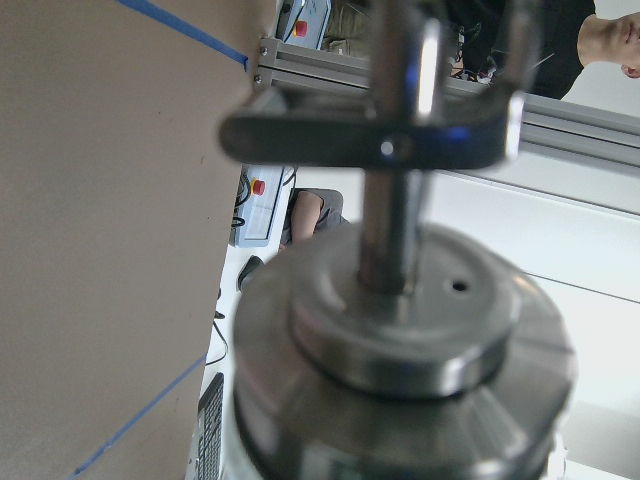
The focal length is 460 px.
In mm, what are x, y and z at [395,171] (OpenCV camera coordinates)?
(15, -14, 94)

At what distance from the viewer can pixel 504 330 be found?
3.97 inches

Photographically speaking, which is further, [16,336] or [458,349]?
[16,336]

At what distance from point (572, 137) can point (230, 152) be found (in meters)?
0.513

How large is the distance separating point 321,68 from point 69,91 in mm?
313

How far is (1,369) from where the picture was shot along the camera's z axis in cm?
29.7

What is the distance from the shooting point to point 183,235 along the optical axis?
50.2 centimetres

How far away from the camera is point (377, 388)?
0.316ft

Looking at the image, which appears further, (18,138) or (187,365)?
(187,365)

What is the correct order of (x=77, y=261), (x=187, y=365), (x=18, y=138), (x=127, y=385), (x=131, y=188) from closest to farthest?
(x=18, y=138)
(x=77, y=261)
(x=131, y=188)
(x=127, y=385)
(x=187, y=365)

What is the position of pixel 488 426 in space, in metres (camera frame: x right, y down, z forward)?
(0.034, 0.038, 0.093)

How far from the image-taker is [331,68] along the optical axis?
0.538 m

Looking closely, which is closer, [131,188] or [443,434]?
[443,434]

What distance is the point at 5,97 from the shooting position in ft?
0.815

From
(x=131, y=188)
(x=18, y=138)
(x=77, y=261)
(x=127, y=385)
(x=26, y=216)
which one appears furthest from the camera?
(x=127, y=385)

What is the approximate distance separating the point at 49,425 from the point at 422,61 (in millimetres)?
400

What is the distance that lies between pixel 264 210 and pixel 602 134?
26.40 inches

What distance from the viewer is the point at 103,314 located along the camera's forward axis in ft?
1.291

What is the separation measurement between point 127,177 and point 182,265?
164 mm

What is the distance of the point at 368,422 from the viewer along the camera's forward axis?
93mm

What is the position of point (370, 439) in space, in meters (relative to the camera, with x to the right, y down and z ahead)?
(0.010, 0.039, 0.091)

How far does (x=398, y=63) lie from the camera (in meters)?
0.089

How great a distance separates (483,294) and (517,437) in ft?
0.104
